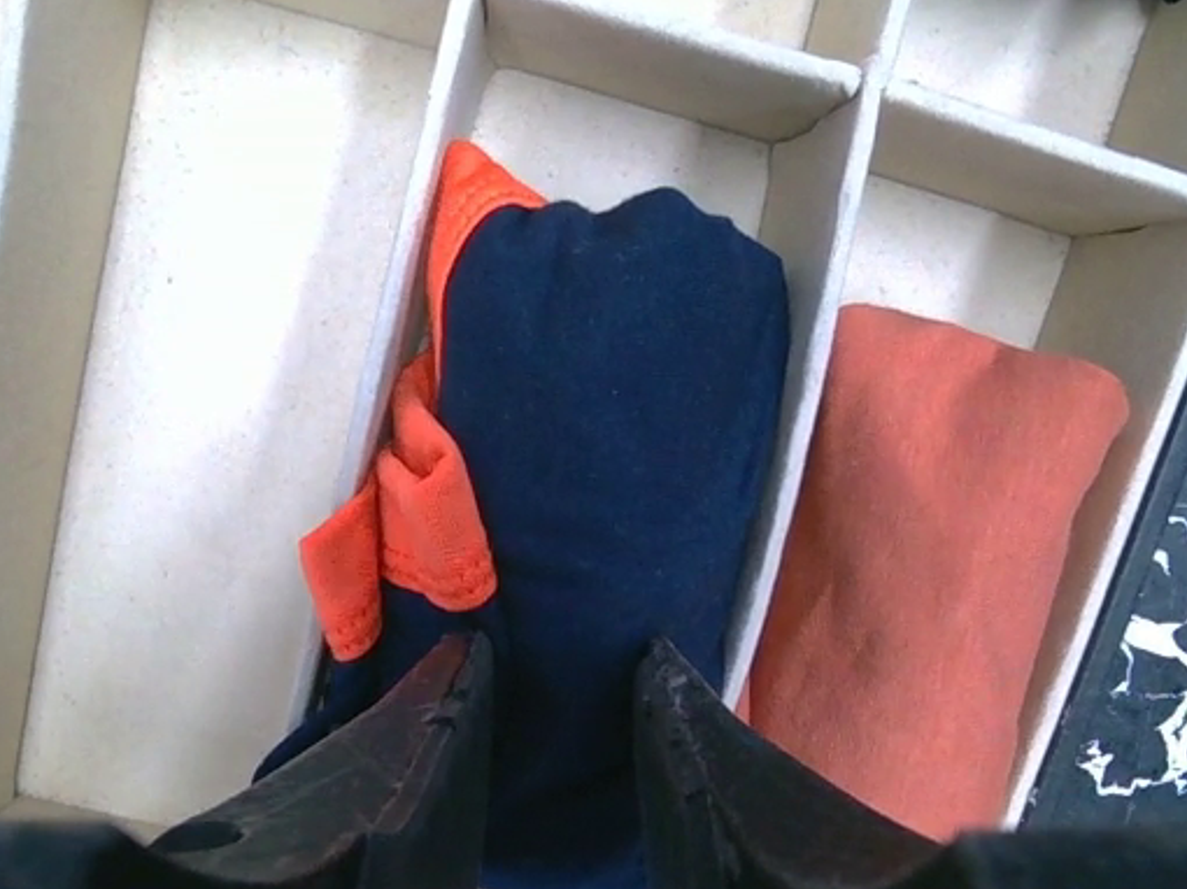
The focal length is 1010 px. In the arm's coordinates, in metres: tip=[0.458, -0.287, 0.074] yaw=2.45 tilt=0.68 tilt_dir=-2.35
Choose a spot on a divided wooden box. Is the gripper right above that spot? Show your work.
Divided wooden box: pixel (24, 191)
Spot straight below the gripper: (561, 647)
Gap right in the image ≈ -0.078 m
Gap up in the image ≈ 0.066 m
Image right, in the arm's axes = (cos(yaw), sin(yaw)) = (cos(2.45), sin(2.45)) = (-0.770, 0.638)
Image up, in the arm's axes = (-sin(yaw), cos(yaw)) = (-0.638, -0.770)
Move = gap right · image right + gap up · image up = -0.078 · (-0.770, 0.638) + 0.066 · (-0.638, -0.770) = (0.018, -0.101) m
Target = tip + move = (0.458, -0.287) + (0.018, -0.101) = (0.476, -0.388) m
Distance to move = √(0.018² + (-0.101)²) = 0.103 m
Lined up (within 0.02 m)? 0.103 ≥ 0.02, so no
